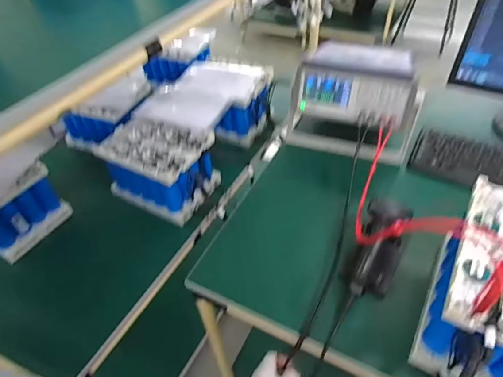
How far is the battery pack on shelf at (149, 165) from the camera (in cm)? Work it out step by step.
Endpoints: (93, 152), (209, 152)
Physical size ≈ 30.0 cm
Apparent size = 209 − 93 = 116 px
Focal length ≈ 350 px
Depth = focal length × physical size ÷ apparent size = 350 × 30.0 ÷ 116 = 90.5 cm
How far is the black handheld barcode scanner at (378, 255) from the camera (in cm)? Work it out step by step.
Endpoints: (388, 199), (360, 296)
Physical size ≈ 16.1 cm
Apparent size = √((388 − 360)² + (296 − 199)²) = 101 px
Depth = focal length × physical size ÷ apparent size = 350 × 16.1 ÷ 101 = 55.8 cm
